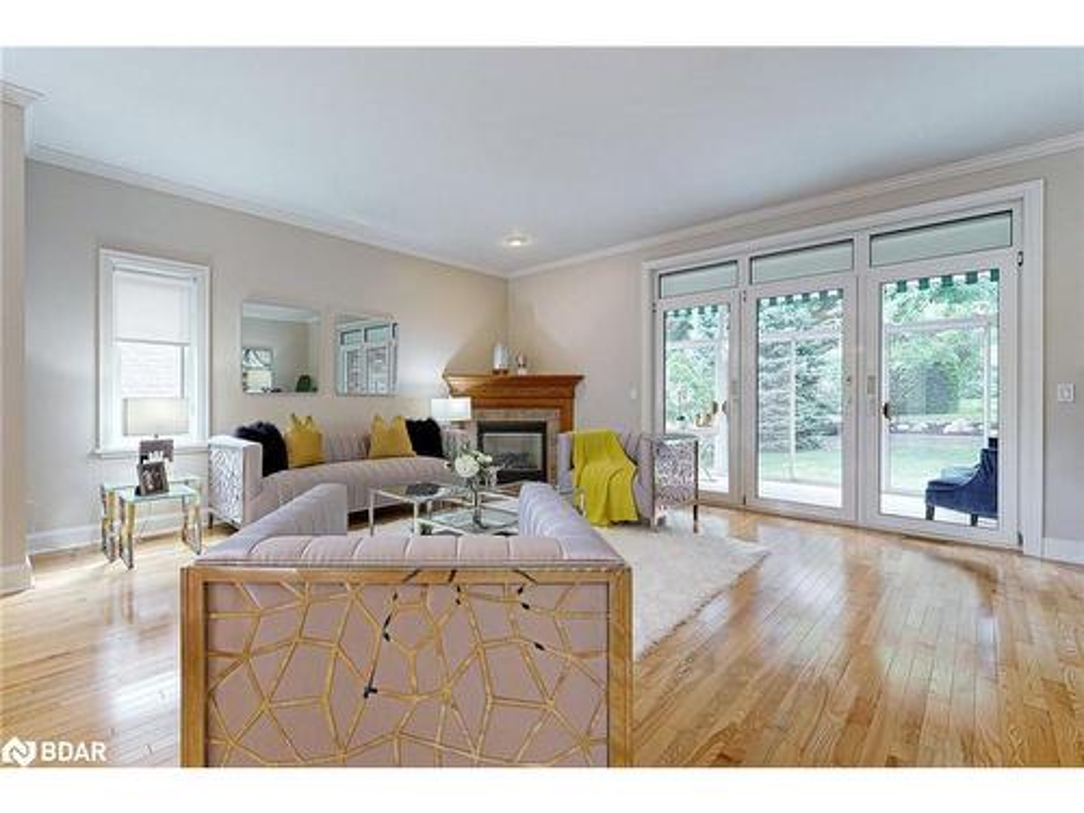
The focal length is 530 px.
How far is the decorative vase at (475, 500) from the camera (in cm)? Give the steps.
Opposite edges: (475, 477), (477, 530)
Physical size ≈ 31.7 cm
Size in pixels = √((477 - 475)² + (530 - 477)²) = 53 px
Depth = focal length × physical size / size in pixels = 530 × 31.7 / 53 = 317.0 cm
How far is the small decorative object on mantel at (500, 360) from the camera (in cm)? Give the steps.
Opposite edges: (500, 343), (500, 374)
Physical size ≈ 37.4 cm
Size in pixels = 374 - 343 = 31 px
Depth = focal length × physical size / size in pixels = 530 × 37.4 / 31 = 639.4 cm
